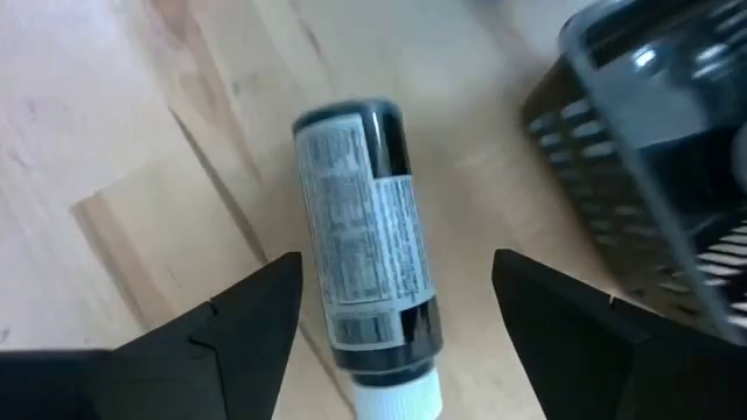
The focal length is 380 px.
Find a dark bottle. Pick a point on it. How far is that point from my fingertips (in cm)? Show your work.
Where the fingertips would meet: pixel (409, 271), depth ≈ 10.9 cm
Dark bottle: pixel (368, 250), depth ≈ 10.3 cm
Forward = object depth - fingertip depth = 10.3 - 10.9 = -0.6 cm
Right of the fingertips ≈ -1.2 cm
Down from the fingertips ≈ -0.7 cm
Straight-line distance = √(forward² + right² + down²) = √((-0.6)² + (-1.2)² + (-0.7)²) = 1.5 cm
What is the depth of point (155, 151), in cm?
12.9
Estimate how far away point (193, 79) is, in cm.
13.2
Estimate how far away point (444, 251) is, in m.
0.143
